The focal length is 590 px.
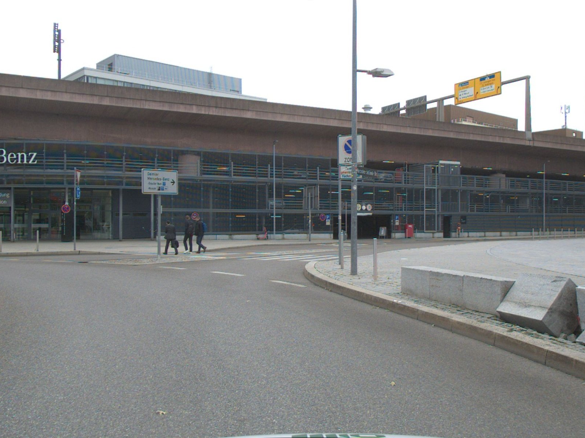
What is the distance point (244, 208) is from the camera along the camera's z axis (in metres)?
56.3

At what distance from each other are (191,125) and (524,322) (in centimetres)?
4847

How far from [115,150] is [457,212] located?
35.1m

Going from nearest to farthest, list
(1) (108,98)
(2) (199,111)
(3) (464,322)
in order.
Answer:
1. (3) (464,322)
2. (1) (108,98)
3. (2) (199,111)

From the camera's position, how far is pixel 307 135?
59.7 m

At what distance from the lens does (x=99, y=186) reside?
45040mm

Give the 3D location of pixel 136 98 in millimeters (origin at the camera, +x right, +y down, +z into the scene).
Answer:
(-12546, -9289, 47811)

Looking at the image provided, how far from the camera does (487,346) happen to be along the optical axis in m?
7.52

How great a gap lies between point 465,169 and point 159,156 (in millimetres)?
37625

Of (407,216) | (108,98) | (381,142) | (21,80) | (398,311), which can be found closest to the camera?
(398,311)

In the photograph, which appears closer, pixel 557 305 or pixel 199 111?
pixel 557 305

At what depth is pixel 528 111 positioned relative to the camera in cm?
6997

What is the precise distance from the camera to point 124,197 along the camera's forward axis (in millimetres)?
49782

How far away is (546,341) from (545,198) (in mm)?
67923

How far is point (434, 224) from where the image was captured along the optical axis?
62045 mm

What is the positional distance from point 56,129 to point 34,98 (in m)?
4.68

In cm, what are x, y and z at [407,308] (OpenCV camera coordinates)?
(195, 145, 996)

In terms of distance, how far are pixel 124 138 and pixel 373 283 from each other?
4270 centimetres

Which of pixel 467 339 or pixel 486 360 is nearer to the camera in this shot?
pixel 486 360

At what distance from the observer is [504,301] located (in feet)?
28.1

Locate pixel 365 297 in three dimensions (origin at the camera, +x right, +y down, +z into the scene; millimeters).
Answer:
(1420, 1454, 11388)

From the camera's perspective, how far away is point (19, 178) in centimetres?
4426

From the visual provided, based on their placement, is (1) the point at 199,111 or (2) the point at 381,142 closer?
(1) the point at 199,111
